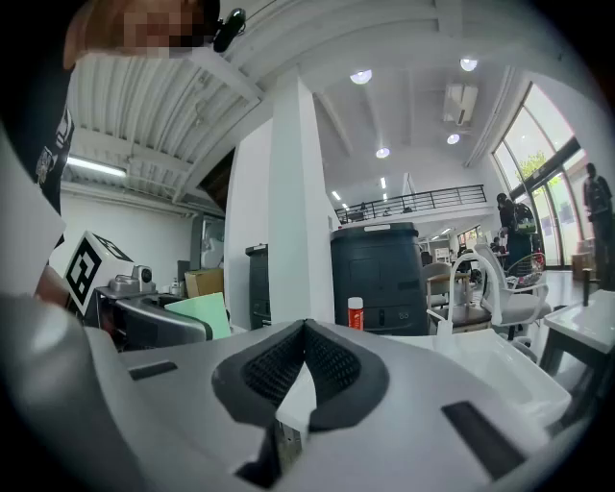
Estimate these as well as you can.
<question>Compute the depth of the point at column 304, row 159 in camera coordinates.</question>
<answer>59.5 cm</answer>
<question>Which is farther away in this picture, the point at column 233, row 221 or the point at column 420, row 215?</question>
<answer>the point at column 420, row 215</answer>
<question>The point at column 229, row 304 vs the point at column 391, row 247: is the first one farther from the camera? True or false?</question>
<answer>true</answer>
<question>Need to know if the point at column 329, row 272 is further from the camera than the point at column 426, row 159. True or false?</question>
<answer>false</answer>
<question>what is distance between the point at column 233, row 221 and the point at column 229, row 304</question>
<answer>75.6 cm</answer>
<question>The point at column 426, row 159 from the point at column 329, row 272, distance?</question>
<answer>662.9 cm</answer>
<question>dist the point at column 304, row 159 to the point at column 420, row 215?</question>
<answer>575.5 cm</answer>
